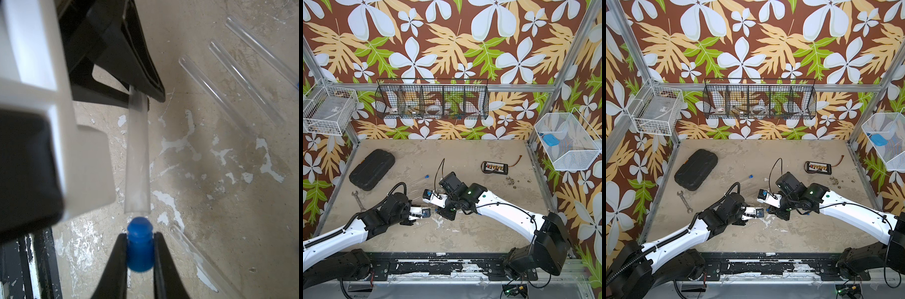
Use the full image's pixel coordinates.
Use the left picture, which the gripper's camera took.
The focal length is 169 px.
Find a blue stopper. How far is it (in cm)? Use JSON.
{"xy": [139, 248], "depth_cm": 8.3}
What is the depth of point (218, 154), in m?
0.239
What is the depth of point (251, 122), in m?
0.243
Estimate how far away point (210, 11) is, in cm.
26.6
